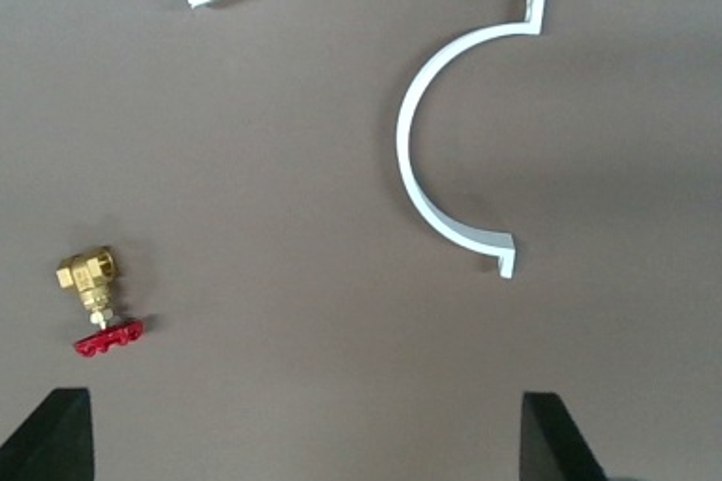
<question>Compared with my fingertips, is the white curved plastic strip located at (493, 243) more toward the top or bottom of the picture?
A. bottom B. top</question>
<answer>B</answer>
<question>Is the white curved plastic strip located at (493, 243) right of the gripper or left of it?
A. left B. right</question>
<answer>B</answer>
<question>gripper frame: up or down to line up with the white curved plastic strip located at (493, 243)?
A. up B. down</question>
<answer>B</answer>
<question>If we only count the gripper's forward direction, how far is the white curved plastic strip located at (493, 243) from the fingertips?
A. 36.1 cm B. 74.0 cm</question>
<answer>A</answer>
